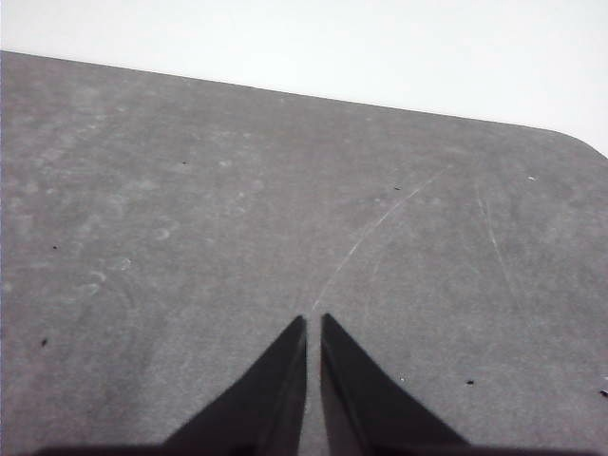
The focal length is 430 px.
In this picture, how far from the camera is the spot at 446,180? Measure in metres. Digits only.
0.502
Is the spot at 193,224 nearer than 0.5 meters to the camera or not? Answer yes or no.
Yes.
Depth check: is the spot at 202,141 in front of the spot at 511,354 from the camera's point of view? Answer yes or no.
No.
